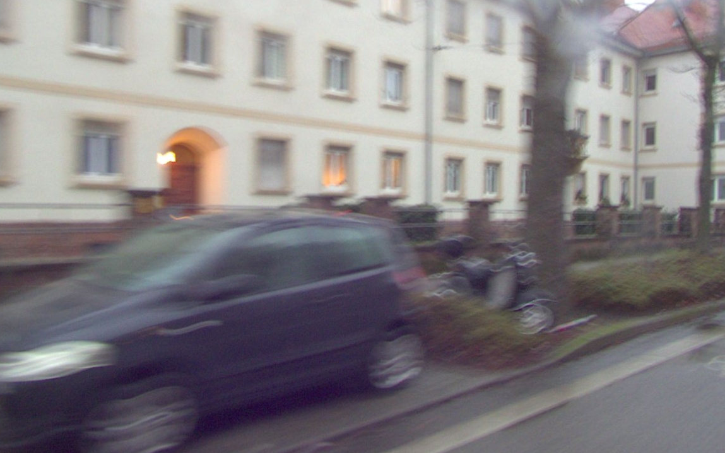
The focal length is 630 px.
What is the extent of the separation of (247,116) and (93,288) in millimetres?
13782

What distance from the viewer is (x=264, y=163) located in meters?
18.0

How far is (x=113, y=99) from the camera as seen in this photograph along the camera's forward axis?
1439 cm

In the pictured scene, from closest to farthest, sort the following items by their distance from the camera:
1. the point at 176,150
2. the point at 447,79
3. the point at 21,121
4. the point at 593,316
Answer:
the point at 593,316 < the point at 21,121 < the point at 176,150 < the point at 447,79

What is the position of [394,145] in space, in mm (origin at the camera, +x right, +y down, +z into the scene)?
(1062, -2722, 22013)

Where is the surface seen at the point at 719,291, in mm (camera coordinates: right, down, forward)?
(6087, 1071, 11716)

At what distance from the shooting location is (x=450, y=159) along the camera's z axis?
2467 cm

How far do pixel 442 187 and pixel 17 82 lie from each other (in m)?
15.5

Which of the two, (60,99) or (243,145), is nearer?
(60,99)

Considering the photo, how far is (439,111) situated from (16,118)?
50.0 feet

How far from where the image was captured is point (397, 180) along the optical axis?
905 inches

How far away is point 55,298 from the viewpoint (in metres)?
4.02

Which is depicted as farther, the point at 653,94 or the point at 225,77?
the point at 653,94

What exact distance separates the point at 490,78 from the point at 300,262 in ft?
74.7

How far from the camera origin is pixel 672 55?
1443 inches

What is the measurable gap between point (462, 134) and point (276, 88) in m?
9.38

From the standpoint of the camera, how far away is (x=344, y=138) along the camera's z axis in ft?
66.1

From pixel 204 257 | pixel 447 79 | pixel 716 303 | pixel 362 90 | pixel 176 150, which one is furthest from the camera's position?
pixel 447 79

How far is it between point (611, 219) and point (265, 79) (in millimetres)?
11477

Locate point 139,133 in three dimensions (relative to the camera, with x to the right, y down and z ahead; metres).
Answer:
(-5.52, -2.22, 14.95)

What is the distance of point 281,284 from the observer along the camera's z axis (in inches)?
179

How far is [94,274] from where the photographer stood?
4601 mm

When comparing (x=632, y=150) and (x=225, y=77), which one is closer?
(x=225, y=77)
